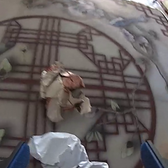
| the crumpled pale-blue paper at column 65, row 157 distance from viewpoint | 18.0 centimeters |
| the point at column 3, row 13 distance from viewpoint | 38.6 centimeters |
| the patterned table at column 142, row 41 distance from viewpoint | 44.9 centimeters |
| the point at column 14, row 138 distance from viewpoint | 22.3 centimeters |
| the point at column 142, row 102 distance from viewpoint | 31.9 centimeters |
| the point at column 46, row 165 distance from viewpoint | 17.9 centimeters |
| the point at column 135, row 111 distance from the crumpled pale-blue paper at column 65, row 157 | 17.3 centimeters |
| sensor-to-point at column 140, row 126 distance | 28.6 centimeters |
